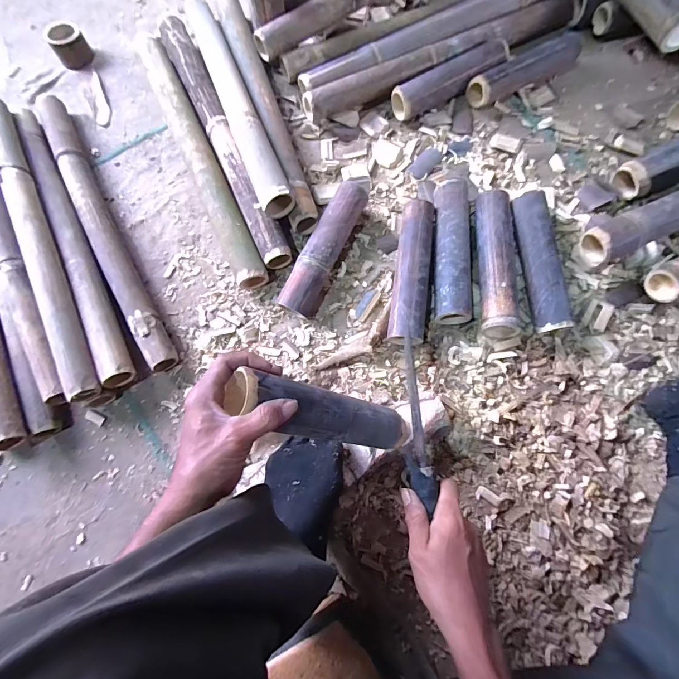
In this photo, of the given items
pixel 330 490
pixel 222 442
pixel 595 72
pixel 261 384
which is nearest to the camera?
pixel 222 442

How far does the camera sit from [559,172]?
0.721m

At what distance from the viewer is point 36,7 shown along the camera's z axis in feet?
2.919

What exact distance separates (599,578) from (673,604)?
11.9 centimetres

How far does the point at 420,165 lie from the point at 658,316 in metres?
0.515

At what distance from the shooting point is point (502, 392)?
0.599m

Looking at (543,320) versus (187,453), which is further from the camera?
(543,320)

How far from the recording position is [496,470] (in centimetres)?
57.3

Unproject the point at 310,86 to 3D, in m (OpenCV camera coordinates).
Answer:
(-0.060, -0.520, 0.736)

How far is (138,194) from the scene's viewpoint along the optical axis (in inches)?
28.52

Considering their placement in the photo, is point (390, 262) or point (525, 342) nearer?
point (525, 342)

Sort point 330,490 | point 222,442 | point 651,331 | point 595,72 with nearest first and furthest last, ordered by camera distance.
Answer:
point 222,442 < point 330,490 < point 651,331 < point 595,72

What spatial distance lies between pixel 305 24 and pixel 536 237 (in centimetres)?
64.0

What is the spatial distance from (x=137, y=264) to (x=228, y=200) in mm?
208

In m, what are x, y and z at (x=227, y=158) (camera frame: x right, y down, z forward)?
(-0.216, -0.347, 0.687)

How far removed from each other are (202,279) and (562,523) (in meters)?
0.720

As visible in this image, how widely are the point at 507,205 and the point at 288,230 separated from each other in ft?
1.306

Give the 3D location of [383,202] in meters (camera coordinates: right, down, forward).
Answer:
(0.087, -0.273, 0.710)

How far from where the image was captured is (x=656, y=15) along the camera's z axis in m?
0.675

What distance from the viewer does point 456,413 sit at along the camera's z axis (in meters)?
0.596

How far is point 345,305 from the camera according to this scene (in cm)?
65.3

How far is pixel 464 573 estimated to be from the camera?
34.5cm

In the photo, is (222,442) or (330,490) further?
(330,490)
